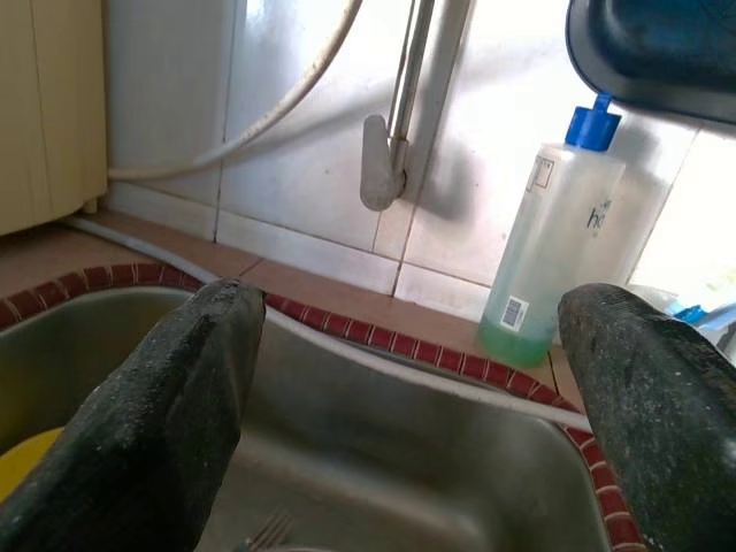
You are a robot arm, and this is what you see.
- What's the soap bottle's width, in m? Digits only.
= 0.062
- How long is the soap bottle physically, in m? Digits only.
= 0.218
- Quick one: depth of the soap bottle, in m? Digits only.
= 0.328
